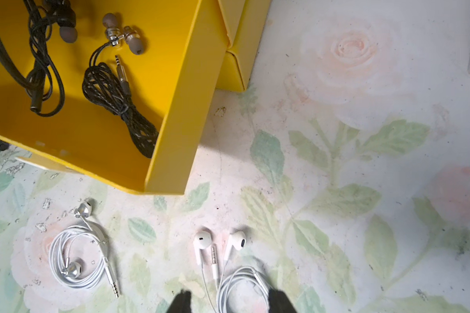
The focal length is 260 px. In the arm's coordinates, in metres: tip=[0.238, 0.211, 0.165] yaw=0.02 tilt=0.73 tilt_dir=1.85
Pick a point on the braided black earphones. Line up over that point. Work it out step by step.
Braided black earphones: at (121, 101)
Going straight down, the gripper lands at: (262, 253)
Error right in the image ≈ -0.094 m
Error up in the image ≈ 0.107 m
Image right, in the arm's axes = (cos(yaw), sin(yaw)) = (cos(0.02), sin(0.02)) = (1.000, 0.020)
Image up, in the arm's axes = (-sin(yaw), cos(yaw)) = (-0.020, 1.000)
Move = error right × image right + error up × image up = -0.094 × (1.000, 0.020) + 0.107 × (-0.020, 1.000) = (-0.096, 0.105) m
New position = tip + move = (0.238, 0.211) + (-0.096, 0.105) = (0.142, 0.316) m
Distance to move = √((-0.096)² + 0.105²) = 0.142 m
Lined up before moving (within 0.02 m)? 0.142 ≥ 0.02, so no
